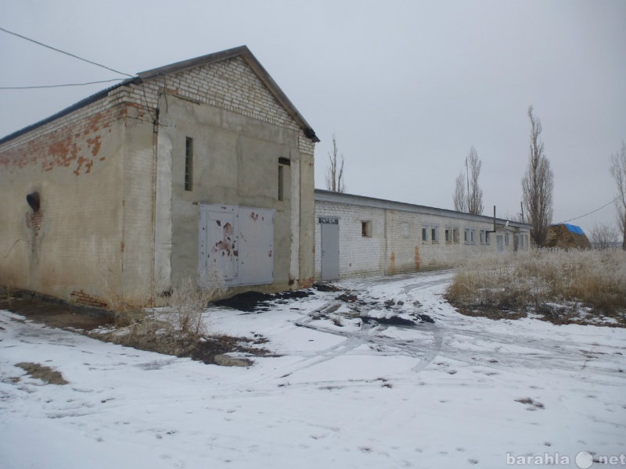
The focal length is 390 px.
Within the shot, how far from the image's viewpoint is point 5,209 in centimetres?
1201

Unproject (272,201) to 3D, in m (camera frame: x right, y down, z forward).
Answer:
(-1.16, -0.96, 11.27)

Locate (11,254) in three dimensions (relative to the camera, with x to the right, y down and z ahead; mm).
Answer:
(-8988, 595, 11625)

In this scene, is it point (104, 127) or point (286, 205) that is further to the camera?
point (286, 205)

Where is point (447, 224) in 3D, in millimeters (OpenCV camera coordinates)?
(7997, -583, 23250)

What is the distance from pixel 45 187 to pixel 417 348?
10094 mm

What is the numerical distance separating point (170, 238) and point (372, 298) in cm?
564

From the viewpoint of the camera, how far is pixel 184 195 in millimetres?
9023

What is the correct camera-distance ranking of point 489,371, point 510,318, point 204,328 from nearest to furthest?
point 489,371
point 204,328
point 510,318

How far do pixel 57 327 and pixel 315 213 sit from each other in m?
9.10

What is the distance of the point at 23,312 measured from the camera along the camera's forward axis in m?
9.05

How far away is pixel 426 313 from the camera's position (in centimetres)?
896

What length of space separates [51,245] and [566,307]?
41.1 ft

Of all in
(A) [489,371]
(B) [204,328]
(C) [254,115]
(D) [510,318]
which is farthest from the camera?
(C) [254,115]

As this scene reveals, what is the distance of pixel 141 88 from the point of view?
328 inches

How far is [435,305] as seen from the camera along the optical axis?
9875 millimetres

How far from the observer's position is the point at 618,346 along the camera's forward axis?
244 inches

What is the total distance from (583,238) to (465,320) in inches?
1233

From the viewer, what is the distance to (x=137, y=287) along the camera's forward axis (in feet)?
26.5

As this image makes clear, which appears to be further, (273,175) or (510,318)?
(273,175)

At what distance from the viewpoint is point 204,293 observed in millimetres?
6789

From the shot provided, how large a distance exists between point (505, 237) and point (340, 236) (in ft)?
64.2

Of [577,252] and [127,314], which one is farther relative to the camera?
[577,252]
